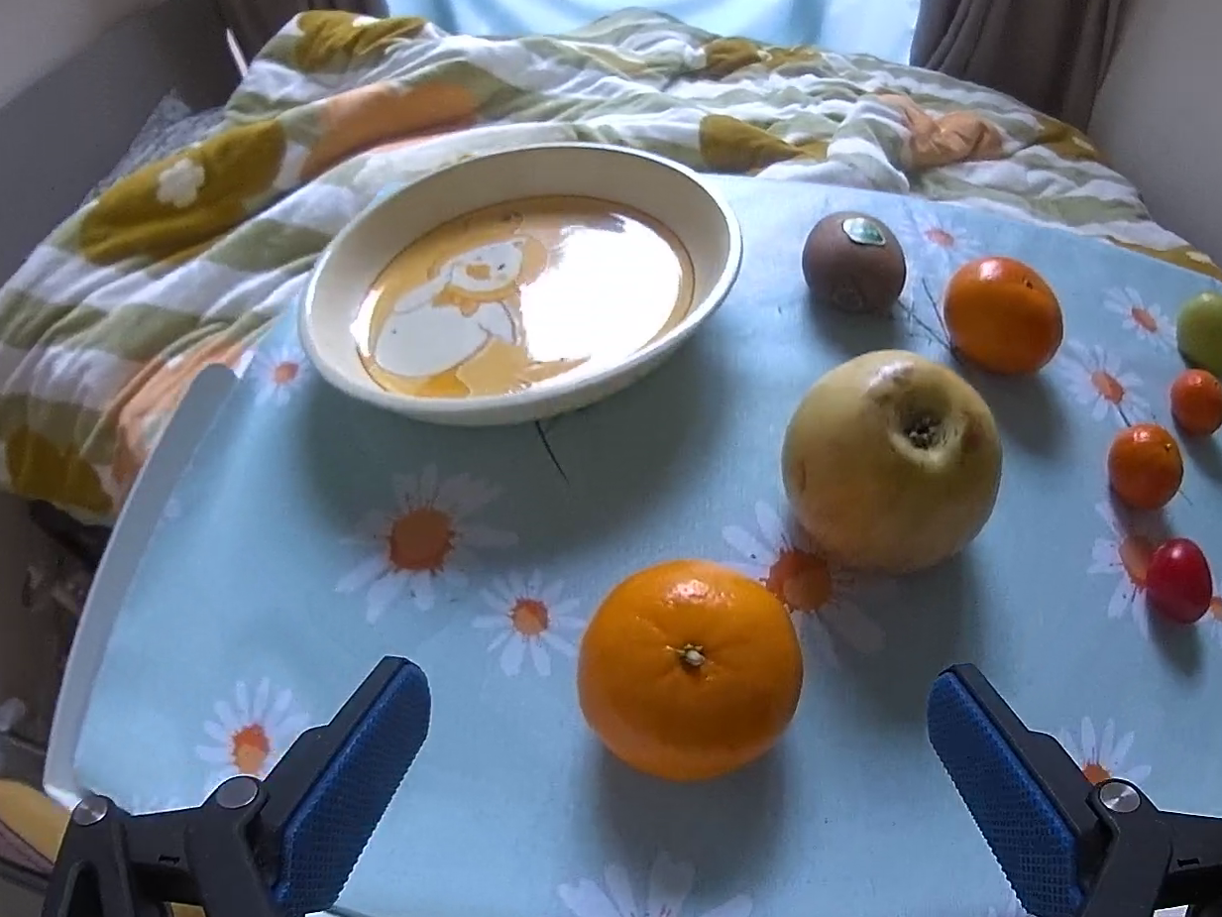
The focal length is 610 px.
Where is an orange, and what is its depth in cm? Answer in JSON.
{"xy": [688, 666], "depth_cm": 13.6}
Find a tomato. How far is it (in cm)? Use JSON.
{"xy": [1178, 586], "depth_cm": 17.6}
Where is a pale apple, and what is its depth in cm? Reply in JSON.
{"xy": [892, 442], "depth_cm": 16.2}
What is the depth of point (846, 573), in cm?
20.1
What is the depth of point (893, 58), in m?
1.212
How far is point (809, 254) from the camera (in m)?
0.261
